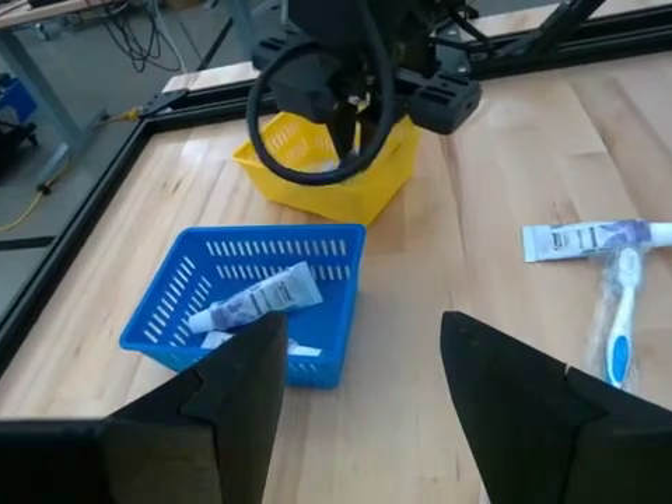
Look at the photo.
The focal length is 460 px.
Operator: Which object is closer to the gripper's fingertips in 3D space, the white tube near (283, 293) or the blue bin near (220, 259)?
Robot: the white tube
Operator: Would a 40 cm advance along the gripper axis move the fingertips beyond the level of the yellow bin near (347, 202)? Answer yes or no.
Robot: yes
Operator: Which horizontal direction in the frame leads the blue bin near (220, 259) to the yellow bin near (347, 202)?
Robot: right
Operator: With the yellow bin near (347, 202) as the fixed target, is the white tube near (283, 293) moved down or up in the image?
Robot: up
